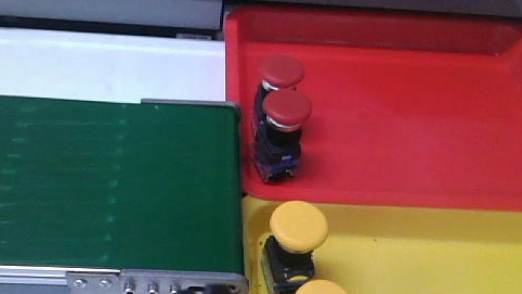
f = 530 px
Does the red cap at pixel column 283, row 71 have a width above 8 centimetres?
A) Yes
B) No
B
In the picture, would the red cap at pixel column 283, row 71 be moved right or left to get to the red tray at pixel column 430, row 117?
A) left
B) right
B
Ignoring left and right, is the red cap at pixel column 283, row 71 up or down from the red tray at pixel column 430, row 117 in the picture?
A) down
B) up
B
